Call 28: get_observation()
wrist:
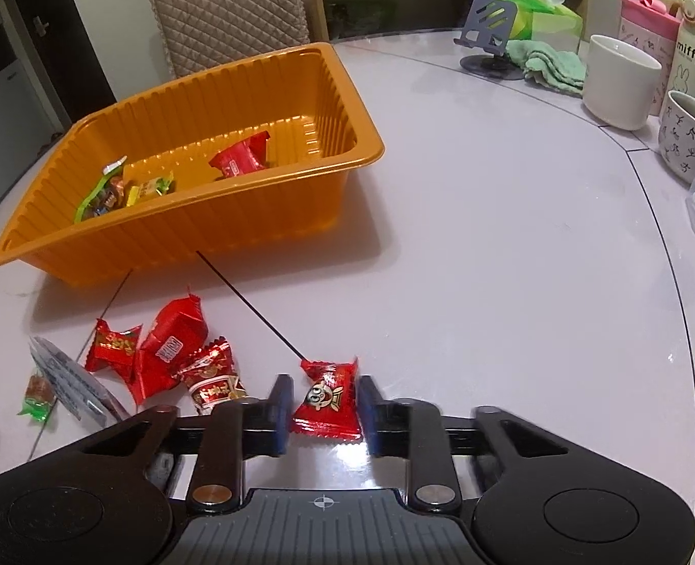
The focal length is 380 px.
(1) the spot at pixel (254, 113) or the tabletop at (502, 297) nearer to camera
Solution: tabletop at (502, 297)
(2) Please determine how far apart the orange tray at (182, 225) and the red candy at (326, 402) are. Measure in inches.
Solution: 5.4
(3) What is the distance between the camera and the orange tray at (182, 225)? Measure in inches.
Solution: 8.3
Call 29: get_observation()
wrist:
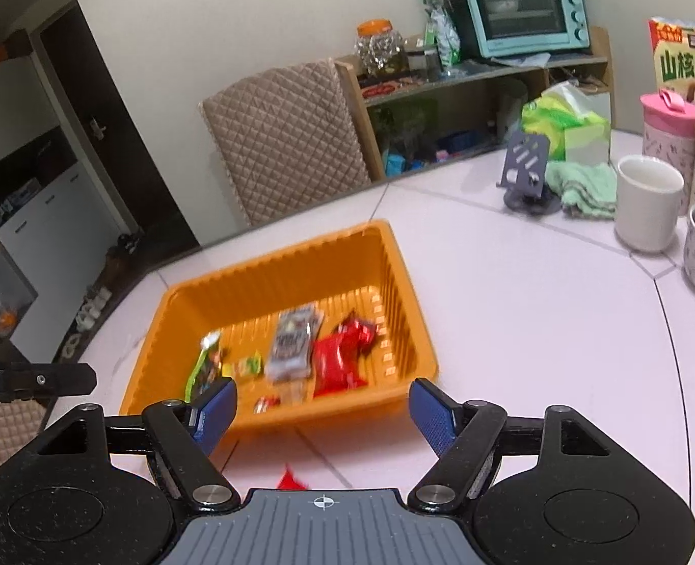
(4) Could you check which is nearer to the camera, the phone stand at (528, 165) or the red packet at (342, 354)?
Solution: red packet
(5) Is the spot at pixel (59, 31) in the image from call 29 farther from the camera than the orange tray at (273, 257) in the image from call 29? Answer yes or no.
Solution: yes
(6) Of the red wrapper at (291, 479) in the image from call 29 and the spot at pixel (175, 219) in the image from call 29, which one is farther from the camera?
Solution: spot at pixel (175, 219) in the image from call 29
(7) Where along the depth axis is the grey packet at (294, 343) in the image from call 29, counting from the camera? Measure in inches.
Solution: 14.0
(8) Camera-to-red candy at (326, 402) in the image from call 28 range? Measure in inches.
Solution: 6.1
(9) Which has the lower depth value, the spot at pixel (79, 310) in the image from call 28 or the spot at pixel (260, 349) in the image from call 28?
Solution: spot at pixel (260, 349) in the image from call 28
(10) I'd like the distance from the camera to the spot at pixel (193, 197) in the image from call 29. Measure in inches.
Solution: 55.9
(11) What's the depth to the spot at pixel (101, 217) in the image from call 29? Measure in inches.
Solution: 102.5
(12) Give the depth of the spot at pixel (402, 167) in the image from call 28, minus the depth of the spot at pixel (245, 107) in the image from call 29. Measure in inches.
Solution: -29.9
